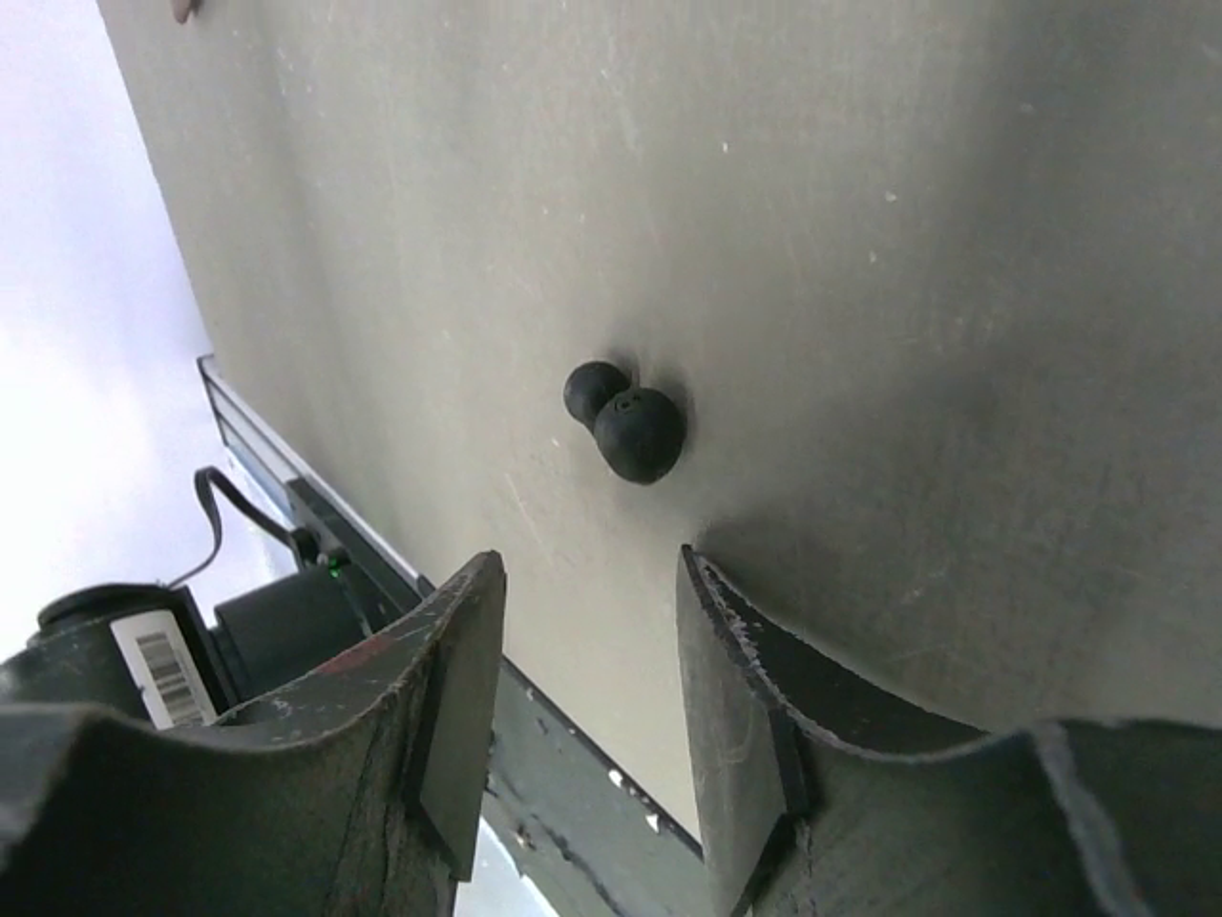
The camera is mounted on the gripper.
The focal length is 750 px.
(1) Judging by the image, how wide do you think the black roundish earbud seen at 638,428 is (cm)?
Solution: Approximately 1.4 centimetres
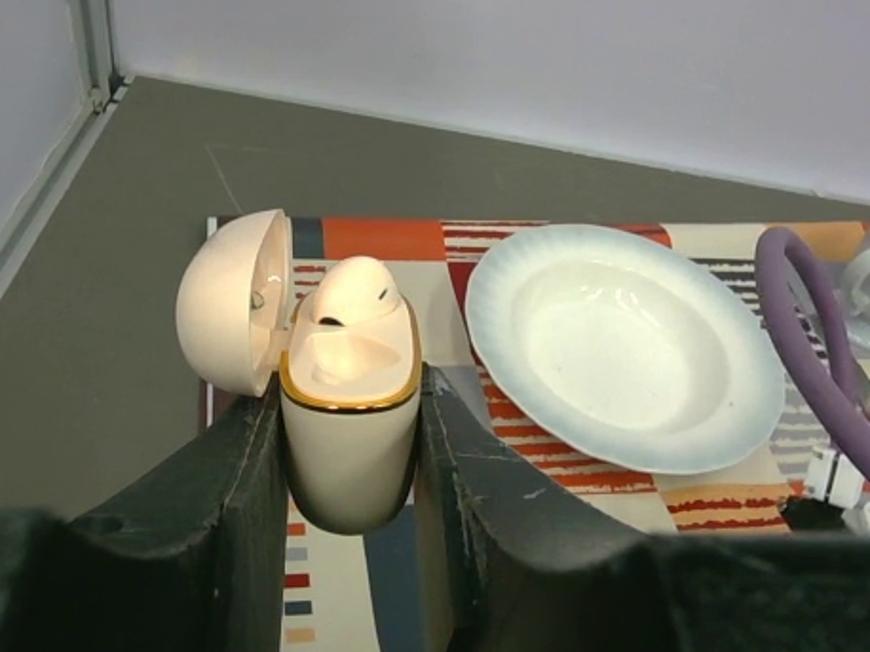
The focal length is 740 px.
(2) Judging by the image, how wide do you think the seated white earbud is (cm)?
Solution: Approximately 1.6 centimetres
